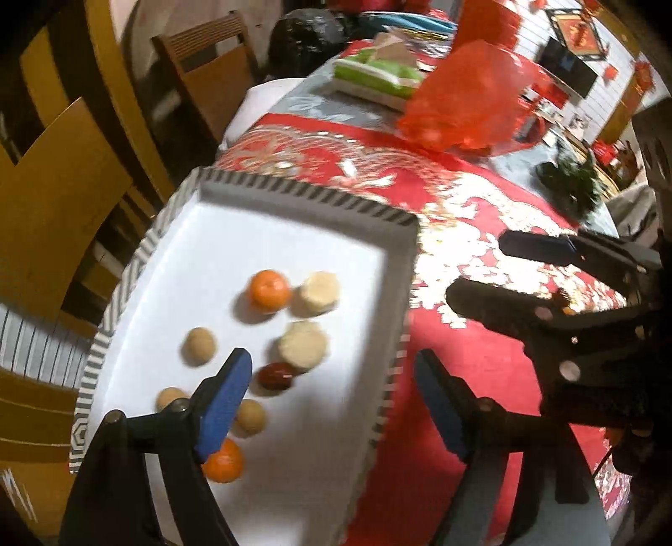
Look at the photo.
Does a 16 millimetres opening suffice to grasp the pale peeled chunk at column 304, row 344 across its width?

No

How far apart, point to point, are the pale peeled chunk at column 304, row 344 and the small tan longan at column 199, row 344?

77 millimetres

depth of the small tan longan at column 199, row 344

164 millimetres

